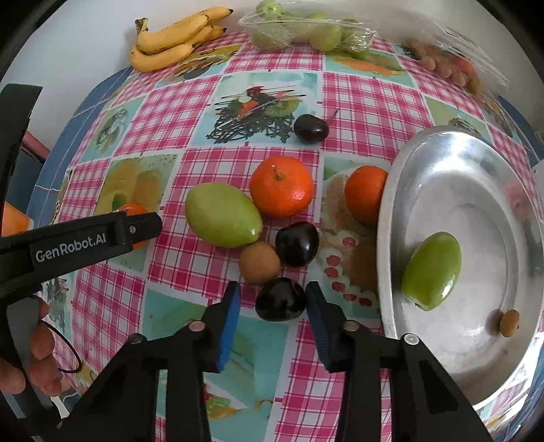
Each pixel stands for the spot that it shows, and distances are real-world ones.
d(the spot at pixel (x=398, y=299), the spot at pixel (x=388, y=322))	0.035 meters
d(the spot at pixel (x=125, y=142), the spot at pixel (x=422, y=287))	0.333 meters
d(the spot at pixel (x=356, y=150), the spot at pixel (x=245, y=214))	0.108 meters
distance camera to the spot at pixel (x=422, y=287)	0.092 meters
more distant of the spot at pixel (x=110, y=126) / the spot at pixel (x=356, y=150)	the spot at pixel (x=110, y=126)
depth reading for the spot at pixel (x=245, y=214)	0.119 meters
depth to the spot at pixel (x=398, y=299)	0.112 meters
